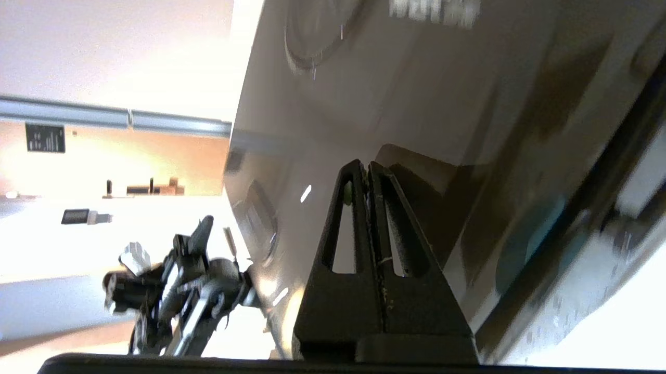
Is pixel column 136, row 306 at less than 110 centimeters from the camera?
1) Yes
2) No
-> 1)
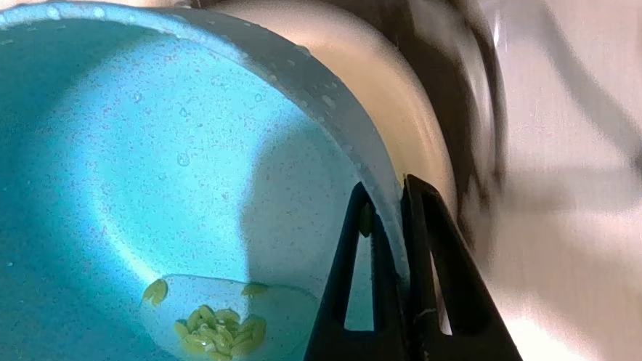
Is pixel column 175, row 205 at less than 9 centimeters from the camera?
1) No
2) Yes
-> 1)
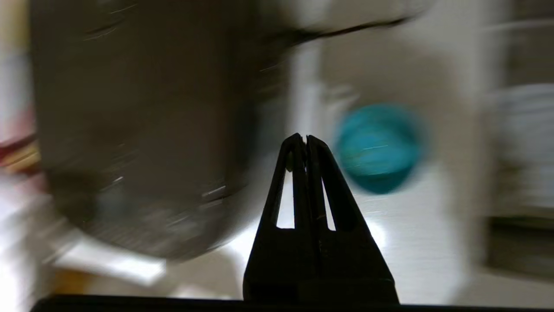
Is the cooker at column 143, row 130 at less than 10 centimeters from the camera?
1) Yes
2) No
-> 2)
